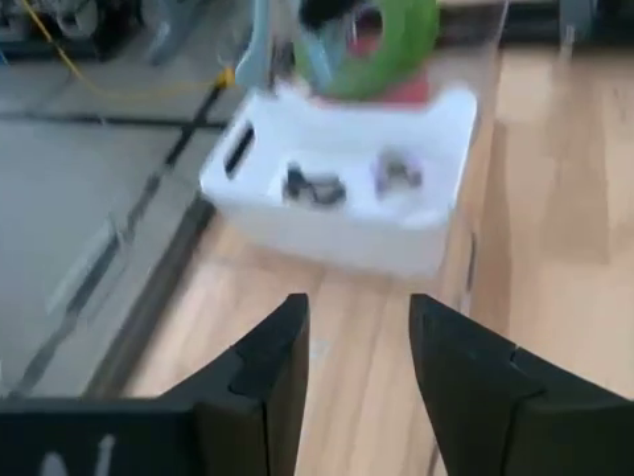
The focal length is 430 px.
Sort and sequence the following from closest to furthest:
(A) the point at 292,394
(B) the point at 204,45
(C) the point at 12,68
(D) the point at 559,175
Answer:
1. (A) the point at 292,394
2. (D) the point at 559,175
3. (B) the point at 204,45
4. (C) the point at 12,68

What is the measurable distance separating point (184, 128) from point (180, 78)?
0.449 meters

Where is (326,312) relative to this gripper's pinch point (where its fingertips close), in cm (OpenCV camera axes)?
(-0.4, 3.9, 22.8)

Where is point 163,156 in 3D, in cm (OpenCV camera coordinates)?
(-69.3, -36.6, 193.7)

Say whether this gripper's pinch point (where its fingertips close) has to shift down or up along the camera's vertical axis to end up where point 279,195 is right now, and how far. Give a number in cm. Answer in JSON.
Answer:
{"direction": "up", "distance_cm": 6.0}

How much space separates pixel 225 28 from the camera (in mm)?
2508

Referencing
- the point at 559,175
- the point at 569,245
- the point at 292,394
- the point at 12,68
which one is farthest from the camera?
the point at 12,68

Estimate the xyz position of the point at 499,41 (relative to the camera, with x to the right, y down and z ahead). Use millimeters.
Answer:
(211, -227, 490)

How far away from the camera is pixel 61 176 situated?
6.687 ft

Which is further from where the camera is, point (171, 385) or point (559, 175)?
point (559, 175)

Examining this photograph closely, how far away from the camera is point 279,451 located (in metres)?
0.069

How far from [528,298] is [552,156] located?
0.150 metres

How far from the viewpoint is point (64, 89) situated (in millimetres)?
2537

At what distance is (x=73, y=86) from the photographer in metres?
2.532

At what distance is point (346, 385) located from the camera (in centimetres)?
30.0

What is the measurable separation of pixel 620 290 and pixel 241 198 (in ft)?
0.926

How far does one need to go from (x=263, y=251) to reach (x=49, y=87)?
285.6cm

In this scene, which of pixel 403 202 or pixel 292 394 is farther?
pixel 403 202

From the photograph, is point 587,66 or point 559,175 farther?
point 587,66

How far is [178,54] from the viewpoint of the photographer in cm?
245.6

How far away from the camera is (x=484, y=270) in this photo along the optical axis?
1.075 feet

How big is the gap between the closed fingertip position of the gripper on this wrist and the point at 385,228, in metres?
0.182

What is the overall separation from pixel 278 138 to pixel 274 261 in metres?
0.124

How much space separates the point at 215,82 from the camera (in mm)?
2198

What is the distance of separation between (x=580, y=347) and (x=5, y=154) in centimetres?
273.7

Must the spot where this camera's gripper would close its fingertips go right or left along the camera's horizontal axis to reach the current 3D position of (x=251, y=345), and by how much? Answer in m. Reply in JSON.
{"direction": "left", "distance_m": 0.023}

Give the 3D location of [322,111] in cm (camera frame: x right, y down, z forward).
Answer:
(0.6, -12.2, 41.4)
